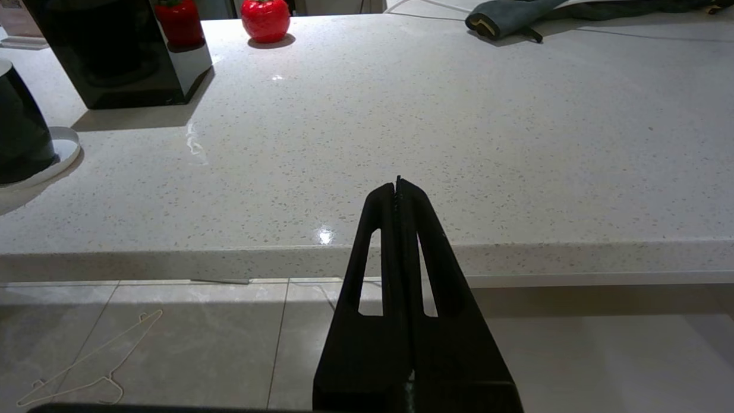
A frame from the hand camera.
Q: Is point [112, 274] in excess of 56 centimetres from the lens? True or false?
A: False.
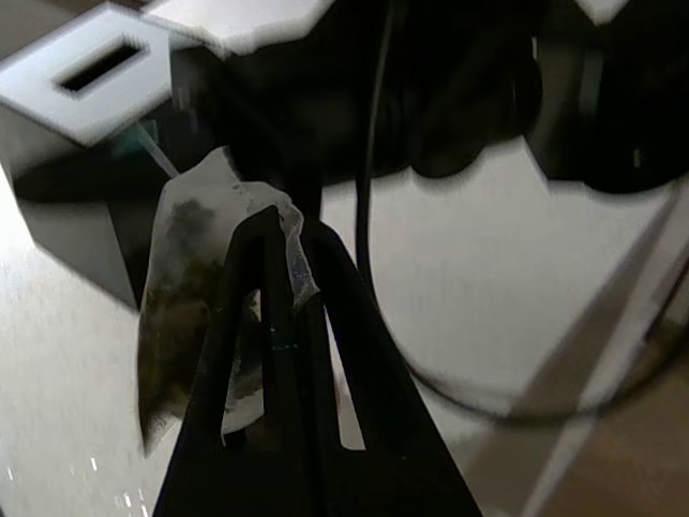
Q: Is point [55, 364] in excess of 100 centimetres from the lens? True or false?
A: False.
